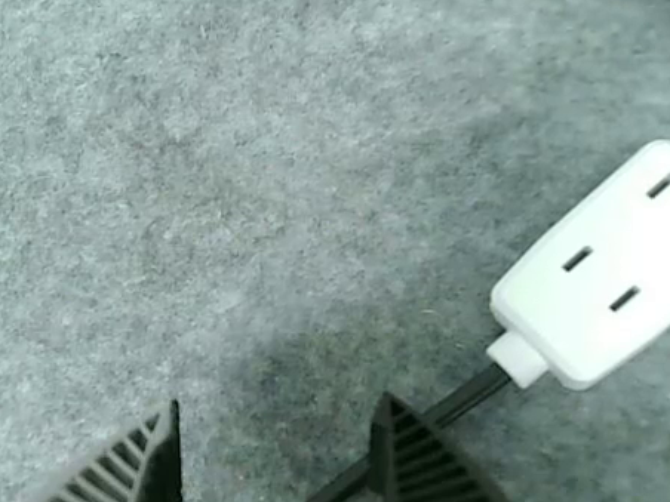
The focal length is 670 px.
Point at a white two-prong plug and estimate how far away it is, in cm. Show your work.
Position in the image: (635, 255)
Endpoints: (564, 218), (663, 330)
Size in the image = √((663 - 564)² + (330 - 218)²) = 149 px
Real size ≈ 3.0 cm
Depth = focal length · real size / size in the image = 670 · 3.0 / 149 = 13.5 cm
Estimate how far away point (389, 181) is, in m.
0.18
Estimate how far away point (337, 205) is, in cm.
18.2
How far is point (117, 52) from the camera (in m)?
0.23
